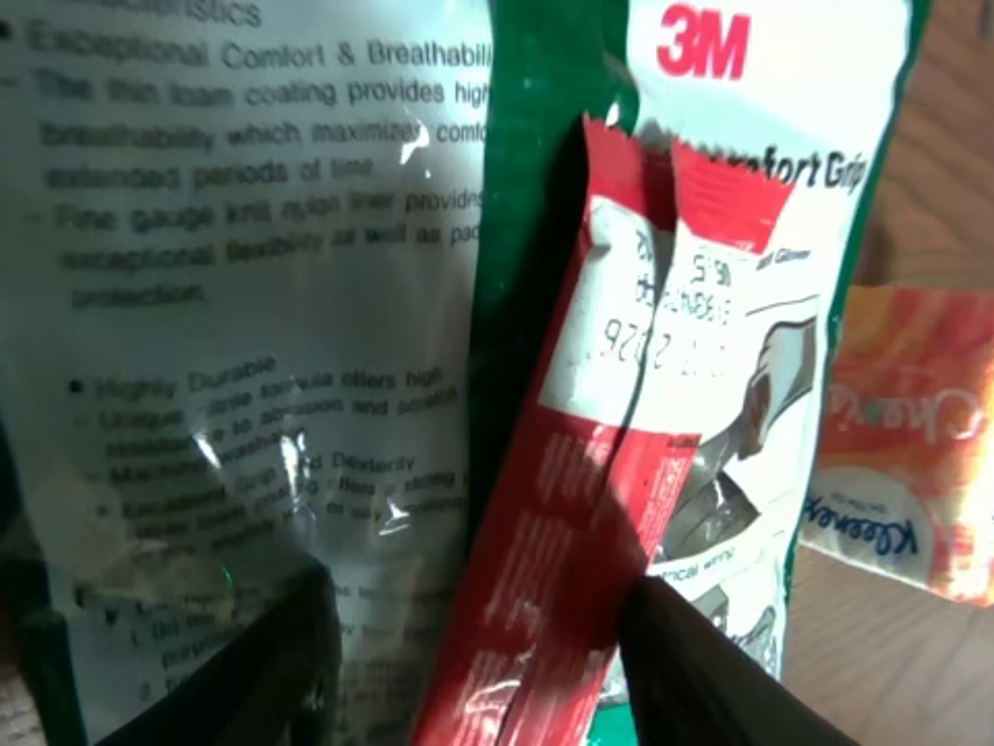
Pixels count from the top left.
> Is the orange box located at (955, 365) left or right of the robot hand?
right
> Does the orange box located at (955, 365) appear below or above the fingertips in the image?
above
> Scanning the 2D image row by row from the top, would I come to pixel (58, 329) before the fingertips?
yes
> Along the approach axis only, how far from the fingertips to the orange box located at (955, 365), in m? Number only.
0.07
